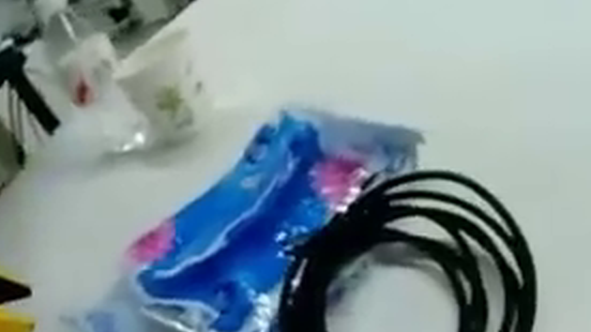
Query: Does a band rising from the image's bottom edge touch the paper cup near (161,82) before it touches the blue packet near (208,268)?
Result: no
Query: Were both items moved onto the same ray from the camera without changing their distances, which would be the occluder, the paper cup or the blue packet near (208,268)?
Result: the blue packet
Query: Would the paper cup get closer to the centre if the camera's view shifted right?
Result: no
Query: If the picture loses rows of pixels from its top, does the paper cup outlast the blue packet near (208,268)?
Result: no
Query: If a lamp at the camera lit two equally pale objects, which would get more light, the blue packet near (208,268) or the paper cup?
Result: the blue packet
